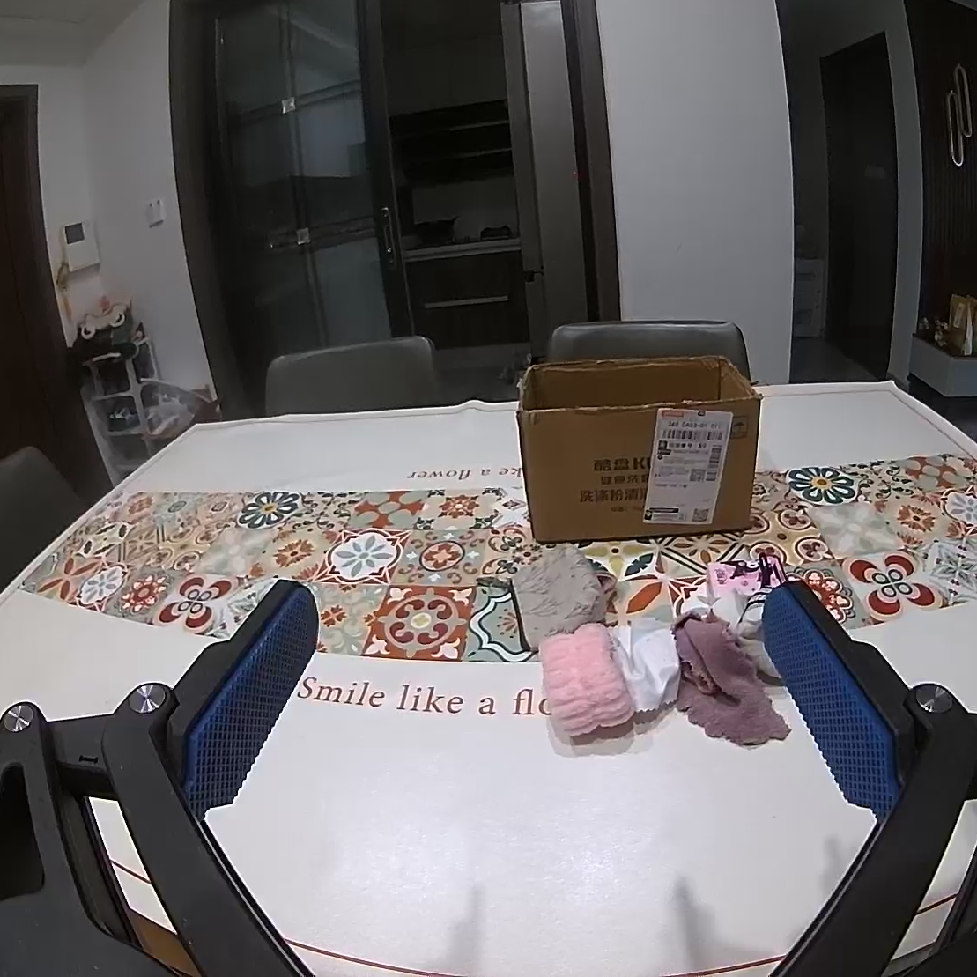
From the image, the width of the open cardboard box is estimated at 0.229 m.
Relative to the camera, the pink fluffy roll sits at a depth of 0.329 m.
From the mauve cloth @ (722, 692) to the white cloth @ (653, 661) it is 0.057 m.
From the camera's viewpoint, the farther of the white cloth @ (653, 661) and the open cardboard box is the open cardboard box.
The vector from the pink fluffy roll @ (588, 679) to the open cardboard box @ (639, 448) has a length of 0.236 m.
